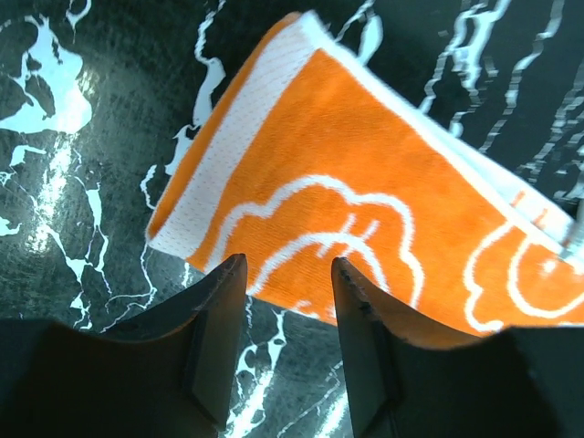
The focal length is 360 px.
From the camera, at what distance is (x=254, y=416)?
232mm

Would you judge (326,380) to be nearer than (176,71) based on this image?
No

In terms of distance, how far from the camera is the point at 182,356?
0.07 m

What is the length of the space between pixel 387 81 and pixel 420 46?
0.072 feet

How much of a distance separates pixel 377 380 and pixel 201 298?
0.05m

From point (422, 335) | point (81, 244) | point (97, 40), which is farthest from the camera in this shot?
point (81, 244)

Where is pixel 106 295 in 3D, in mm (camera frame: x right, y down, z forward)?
(-90, 35, 170)

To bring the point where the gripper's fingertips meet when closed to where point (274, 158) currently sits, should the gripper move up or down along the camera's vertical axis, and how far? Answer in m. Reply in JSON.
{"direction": "up", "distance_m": 0.048}

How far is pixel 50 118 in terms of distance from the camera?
0.446 ft

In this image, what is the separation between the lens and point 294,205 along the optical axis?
173mm

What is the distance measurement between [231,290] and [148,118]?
8.1 cm

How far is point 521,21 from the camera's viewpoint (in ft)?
0.58

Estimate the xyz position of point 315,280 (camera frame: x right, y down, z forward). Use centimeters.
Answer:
(1.2, 3.1, 18.9)

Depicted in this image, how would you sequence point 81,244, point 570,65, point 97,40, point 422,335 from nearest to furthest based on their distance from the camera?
point 422,335 → point 97,40 → point 81,244 → point 570,65

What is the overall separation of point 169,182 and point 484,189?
17.0 centimetres

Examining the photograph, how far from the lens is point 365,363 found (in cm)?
9.1

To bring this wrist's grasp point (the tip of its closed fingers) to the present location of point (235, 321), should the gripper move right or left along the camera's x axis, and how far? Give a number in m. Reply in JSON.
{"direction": "left", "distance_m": 0.019}

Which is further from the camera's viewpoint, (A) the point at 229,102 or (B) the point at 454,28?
(B) the point at 454,28

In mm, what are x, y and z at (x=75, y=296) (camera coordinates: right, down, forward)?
(-103, 35, 166)

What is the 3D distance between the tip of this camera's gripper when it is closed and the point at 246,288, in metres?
0.04

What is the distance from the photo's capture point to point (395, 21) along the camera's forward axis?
159 mm

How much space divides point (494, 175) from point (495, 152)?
0.043 feet

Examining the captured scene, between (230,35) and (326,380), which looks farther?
(326,380)

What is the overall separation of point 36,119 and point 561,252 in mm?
314

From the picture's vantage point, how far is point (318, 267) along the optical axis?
18.8cm

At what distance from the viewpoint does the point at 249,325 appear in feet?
0.66

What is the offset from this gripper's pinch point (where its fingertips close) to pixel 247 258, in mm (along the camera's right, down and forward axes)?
(-21, -1, 26)
